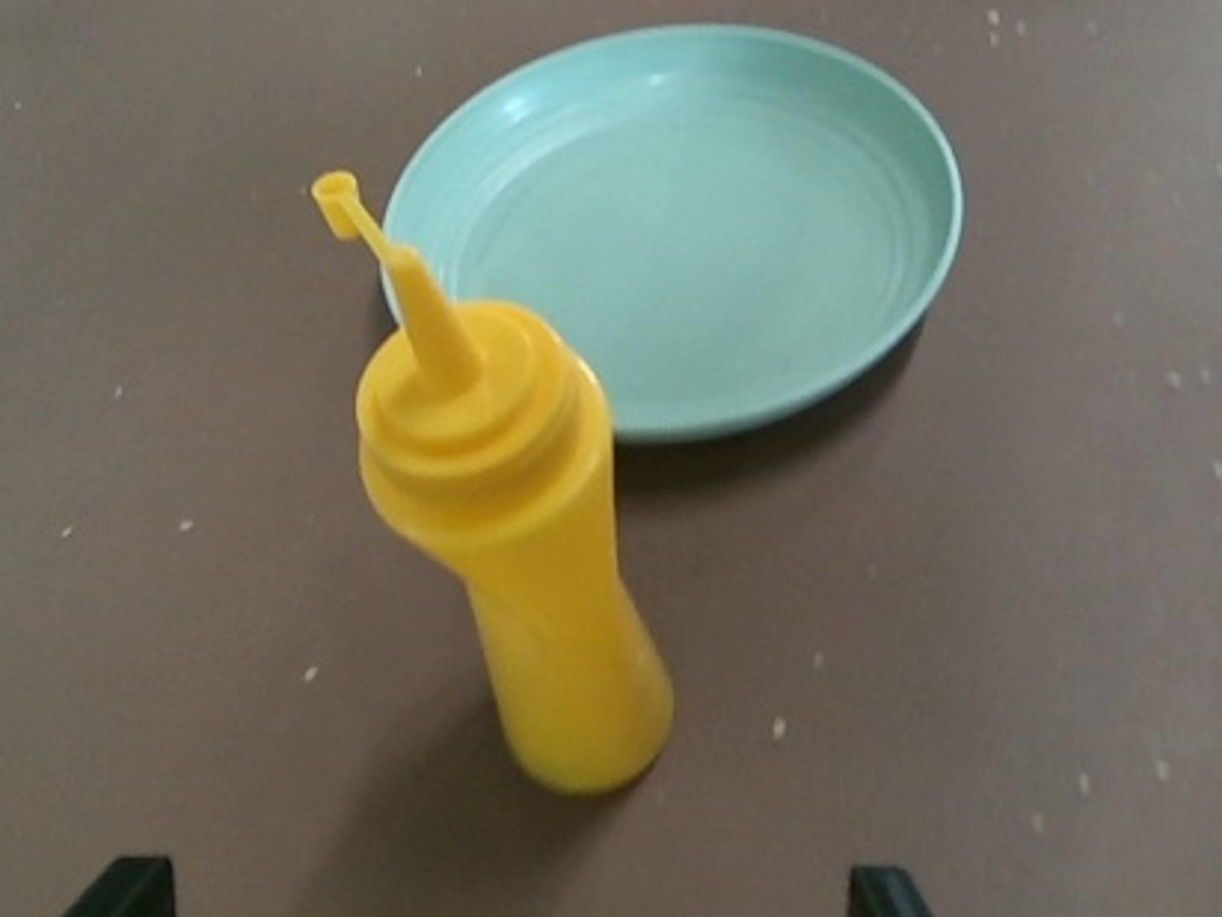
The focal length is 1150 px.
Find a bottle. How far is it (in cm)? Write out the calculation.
Pixel: (487, 449)
Opposite edges: (371, 504), (611, 450)
Apparent size = sqrt((611 - 371)^2 + (504 - 450)^2) = 246 px
Actual size ≈ 4.3 cm
Depth = focal length * actual size / apparent size = 1150 * 4.3 / 246 = 20.1 cm
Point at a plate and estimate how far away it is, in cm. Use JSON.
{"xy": [719, 200], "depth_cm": 42.0}
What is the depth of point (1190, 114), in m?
0.421
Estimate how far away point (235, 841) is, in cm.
31.0
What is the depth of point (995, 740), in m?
0.297
